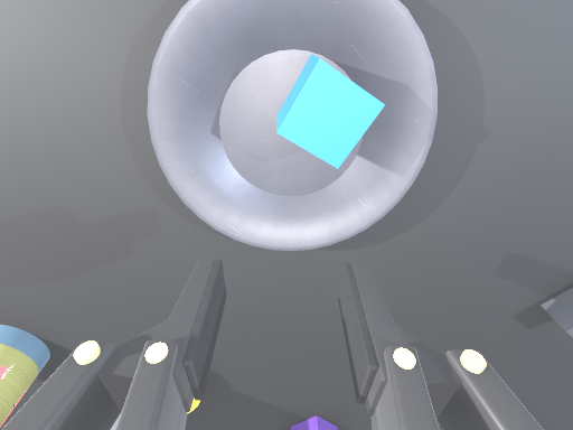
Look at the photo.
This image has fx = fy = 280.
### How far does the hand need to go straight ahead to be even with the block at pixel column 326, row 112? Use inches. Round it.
2 in

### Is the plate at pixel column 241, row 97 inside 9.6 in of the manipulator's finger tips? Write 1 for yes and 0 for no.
1

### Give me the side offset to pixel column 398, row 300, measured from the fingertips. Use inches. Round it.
right: 4 in

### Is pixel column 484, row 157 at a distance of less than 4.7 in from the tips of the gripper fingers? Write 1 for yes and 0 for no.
0

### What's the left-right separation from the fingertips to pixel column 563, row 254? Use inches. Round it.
right: 8 in

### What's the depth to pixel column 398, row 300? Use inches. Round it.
9 in

